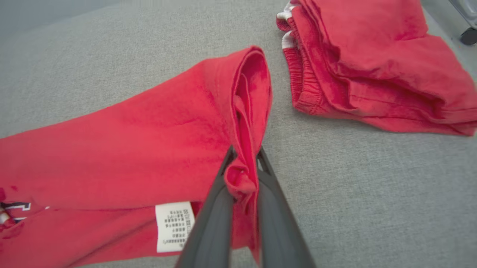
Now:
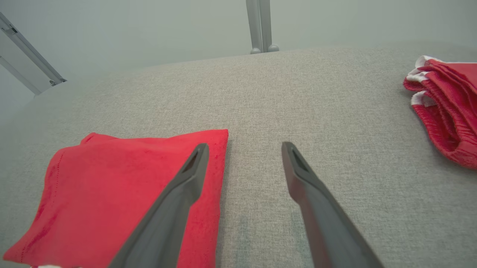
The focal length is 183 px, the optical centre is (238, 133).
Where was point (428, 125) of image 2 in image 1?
[292, 72]
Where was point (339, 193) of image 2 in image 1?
hidden
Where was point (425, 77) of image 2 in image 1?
[290, 14]
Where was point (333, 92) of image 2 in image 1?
[209, 42]
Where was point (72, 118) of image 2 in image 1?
out of view
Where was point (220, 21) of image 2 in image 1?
out of view
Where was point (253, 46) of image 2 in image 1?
out of view
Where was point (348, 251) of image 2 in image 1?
on the gripper
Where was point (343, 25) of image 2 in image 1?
out of view
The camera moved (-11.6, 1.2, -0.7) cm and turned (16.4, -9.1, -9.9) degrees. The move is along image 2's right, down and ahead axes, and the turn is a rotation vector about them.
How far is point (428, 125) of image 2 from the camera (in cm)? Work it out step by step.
In image 1: (292, 72)
Lens distortion: too large to triangulate
Estimated depth ~ 18.8 cm
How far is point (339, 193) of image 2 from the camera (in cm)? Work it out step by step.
In image 1: hidden, so can't triangulate
Estimated depth ~ 16.9 cm
